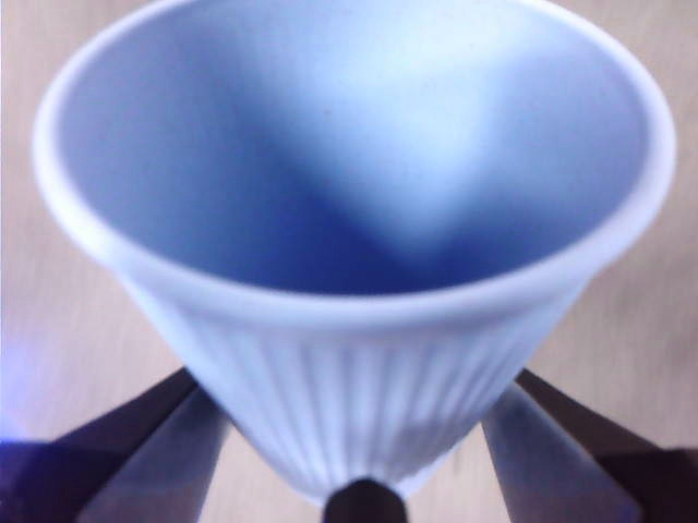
As the crow flies, the spot at pixel column 369, row 100 to the cup @ column 360, row 327 is 0.065m.
As the crow flies, the spot at pixel column 418, row 457 to the spot at pixel column 11, row 332 is 0.227m.
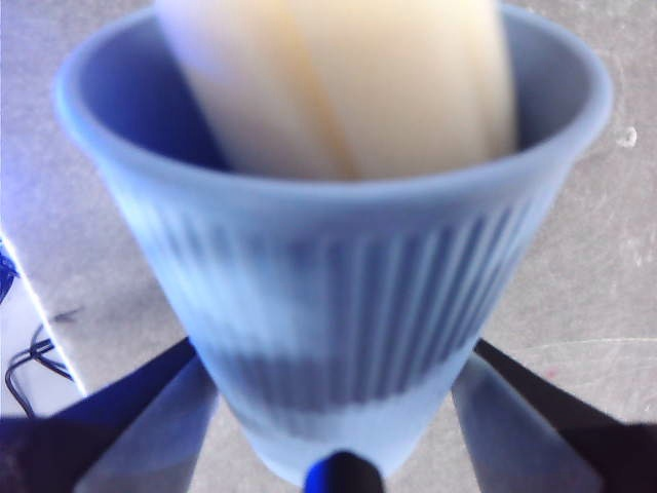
As the crow flies, the spot at pixel column 531, row 342 to the cup @ column 349, row 289 is 0.271m.
As the crow flies, the spot at pixel column 438, row 159 to the spot at pixel column 218, row 451 is 0.180m.
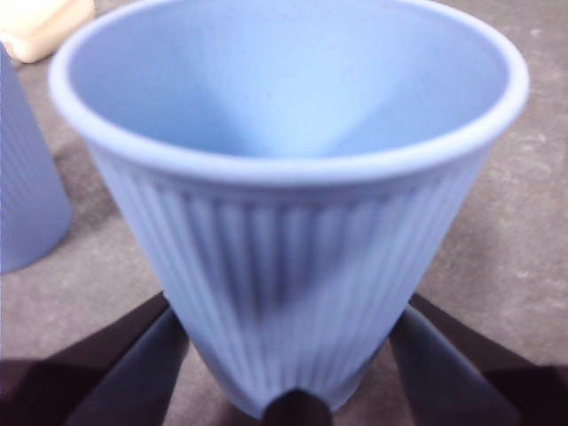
As the crow flies, the spot at pixel column 90, row 100 to the cup @ column 293, row 231 is 0.043m.
As the crow flies, the spot at pixel column 466, row 180 to the spot at pixel column 471, row 230 is 0.159m.
